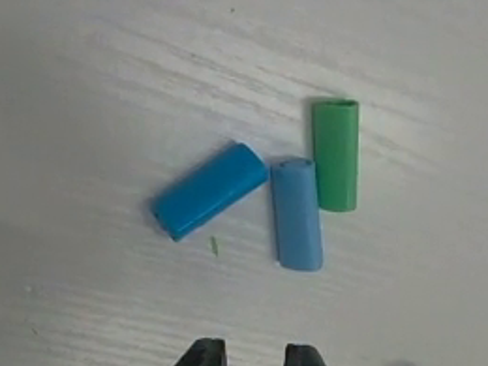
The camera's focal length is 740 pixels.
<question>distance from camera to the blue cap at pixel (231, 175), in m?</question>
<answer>0.192 m</answer>
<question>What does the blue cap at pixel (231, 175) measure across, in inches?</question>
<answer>0.5 in</answer>
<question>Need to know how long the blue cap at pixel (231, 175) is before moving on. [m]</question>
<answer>0.031 m</answer>
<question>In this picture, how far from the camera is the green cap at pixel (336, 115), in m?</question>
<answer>0.200 m</answer>
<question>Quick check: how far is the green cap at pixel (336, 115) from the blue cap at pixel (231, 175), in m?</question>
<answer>0.034 m</answer>
